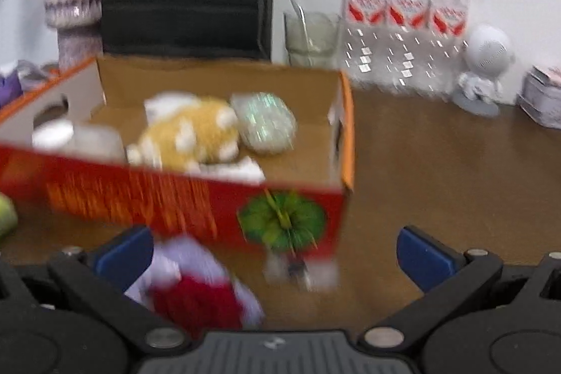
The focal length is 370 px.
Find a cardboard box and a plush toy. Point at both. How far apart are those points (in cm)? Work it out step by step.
Cardboard box: at (108, 89), depth ≈ 47.1 cm
Plush toy: at (200, 132), depth ≈ 32.3 cm
Difference in the image plane ≈ 17.4 cm
Depth difference = 47.1 - 32.3 = 14.8 cm
Total distance = sqrt(difference in the image plane^2 + depth difference^2) = sqrt(17.4^2 + 14.8^2) = 22.8 cm
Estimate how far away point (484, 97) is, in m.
0.522
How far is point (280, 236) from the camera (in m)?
0.248
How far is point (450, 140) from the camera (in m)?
0.435
